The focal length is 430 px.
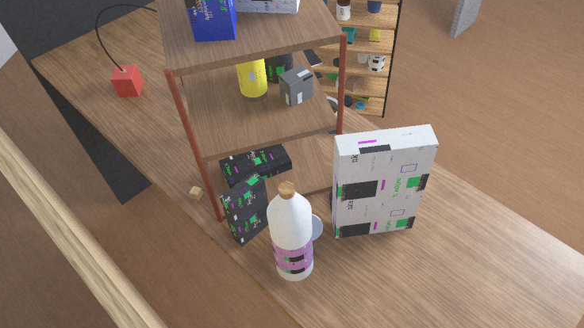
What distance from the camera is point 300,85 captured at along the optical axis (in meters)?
0.96

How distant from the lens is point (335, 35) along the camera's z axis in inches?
30.65

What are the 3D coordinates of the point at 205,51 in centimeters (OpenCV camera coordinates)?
(-15.0, -19.6, 76.6)

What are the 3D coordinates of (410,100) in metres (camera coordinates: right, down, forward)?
(0.738, -0.397, 2.661)

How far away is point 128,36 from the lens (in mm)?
1639

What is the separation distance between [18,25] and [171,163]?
773mm

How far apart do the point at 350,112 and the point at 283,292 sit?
1.982 ft

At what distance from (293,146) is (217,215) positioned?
30.3 centimetres

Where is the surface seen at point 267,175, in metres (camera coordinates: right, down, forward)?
(-0.064, 0.031, 1.157)

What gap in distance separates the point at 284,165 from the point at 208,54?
0.46 metres

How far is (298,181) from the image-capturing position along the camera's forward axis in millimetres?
1155

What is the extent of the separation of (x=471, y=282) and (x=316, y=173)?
0.47m

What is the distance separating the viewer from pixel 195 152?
2.926ft

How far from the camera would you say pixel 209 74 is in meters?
1.09

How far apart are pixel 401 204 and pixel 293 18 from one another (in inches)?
18.35

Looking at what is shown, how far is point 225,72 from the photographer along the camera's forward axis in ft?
3.58

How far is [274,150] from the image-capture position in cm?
117.9

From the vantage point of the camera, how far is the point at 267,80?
1055mm
